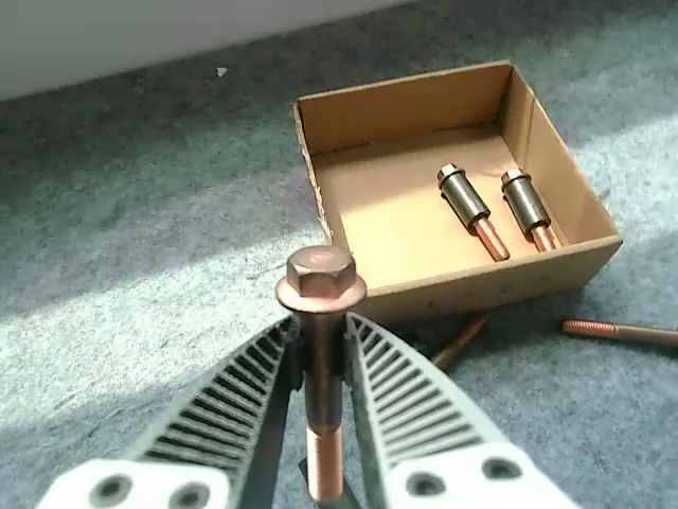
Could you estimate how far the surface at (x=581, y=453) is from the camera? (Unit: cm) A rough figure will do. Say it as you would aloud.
Twenty-five centimetres.
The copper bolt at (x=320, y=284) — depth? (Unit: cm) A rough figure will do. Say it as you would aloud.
Twelve centimetres.
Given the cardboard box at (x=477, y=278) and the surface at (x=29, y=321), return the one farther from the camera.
The surface at (x=29, y=321).
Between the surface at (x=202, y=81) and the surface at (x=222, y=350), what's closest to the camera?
The surface at (x=222, y=350).
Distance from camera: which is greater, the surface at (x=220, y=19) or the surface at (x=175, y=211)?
The surface at (x=220, y=19).
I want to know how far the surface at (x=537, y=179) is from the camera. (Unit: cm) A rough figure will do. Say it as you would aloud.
Thirty-three centimetres.
